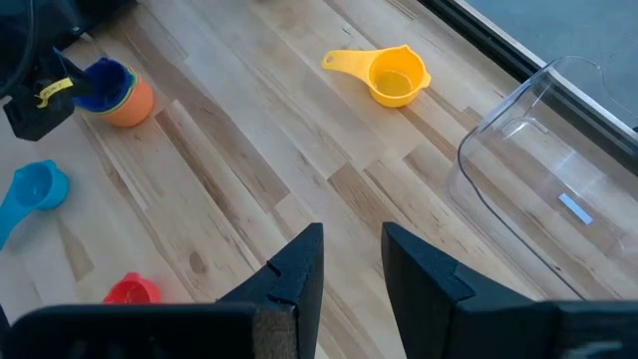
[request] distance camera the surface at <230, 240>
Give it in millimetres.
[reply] 418 mm
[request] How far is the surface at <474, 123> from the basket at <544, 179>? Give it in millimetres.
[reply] 107 mm
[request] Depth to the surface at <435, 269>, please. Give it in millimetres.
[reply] 71 mm
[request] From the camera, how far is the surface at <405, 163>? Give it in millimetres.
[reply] 412 mm
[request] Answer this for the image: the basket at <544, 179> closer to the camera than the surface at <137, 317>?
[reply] no
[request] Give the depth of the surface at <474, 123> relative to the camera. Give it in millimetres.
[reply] 413 mm
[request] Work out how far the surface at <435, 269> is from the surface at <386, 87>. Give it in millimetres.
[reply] 400 mm
